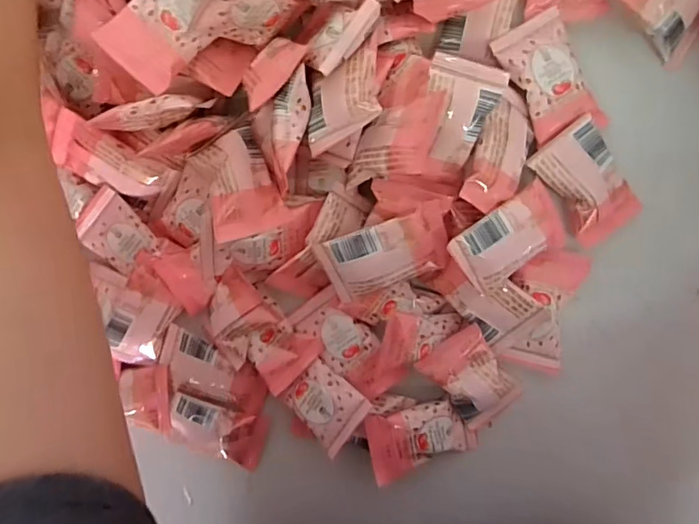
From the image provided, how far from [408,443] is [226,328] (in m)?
0.125

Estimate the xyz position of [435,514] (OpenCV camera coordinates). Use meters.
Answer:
(0.055, 0.161, 0.320)

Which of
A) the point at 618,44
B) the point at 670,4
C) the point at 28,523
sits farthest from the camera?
the point at 618,44

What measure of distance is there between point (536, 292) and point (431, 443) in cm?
10.6

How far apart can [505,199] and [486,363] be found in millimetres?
96

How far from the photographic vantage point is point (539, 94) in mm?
267

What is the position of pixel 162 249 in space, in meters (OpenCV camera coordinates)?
(-0.111, -0.008, 0.294)

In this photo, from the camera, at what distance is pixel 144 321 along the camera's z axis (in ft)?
0.965

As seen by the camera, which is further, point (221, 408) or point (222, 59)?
point (221, 408)

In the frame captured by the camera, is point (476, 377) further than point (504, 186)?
Yes

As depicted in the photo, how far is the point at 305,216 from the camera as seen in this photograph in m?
0.275

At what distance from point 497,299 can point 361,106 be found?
128mm

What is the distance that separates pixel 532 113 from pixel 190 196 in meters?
0.193

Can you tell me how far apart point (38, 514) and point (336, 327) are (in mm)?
170

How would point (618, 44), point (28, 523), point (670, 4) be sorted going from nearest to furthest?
point (28, 523) < point (670, 4) < point (618, 44)

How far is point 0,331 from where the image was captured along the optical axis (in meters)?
0.179

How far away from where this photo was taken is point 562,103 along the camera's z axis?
0.271 meters

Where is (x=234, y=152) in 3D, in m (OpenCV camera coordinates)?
(-0.059, -0.056, 0.254)

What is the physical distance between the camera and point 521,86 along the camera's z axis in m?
0.268

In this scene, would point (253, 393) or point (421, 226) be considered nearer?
point (421, 226)

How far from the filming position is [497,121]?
0.854ft

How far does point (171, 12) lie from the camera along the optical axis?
24.3cm

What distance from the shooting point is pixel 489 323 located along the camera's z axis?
0.287 meters
